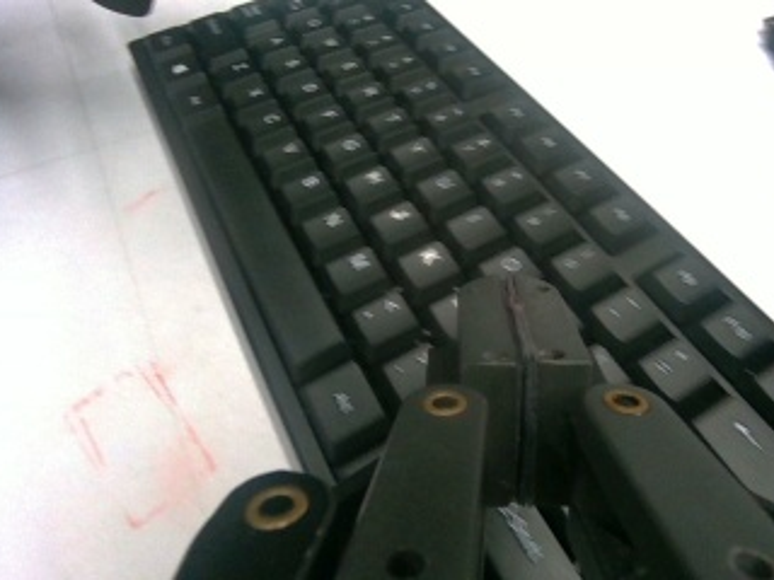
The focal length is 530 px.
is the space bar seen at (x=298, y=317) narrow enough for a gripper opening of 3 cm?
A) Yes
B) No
A
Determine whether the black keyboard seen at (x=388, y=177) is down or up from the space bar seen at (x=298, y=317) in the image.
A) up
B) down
A
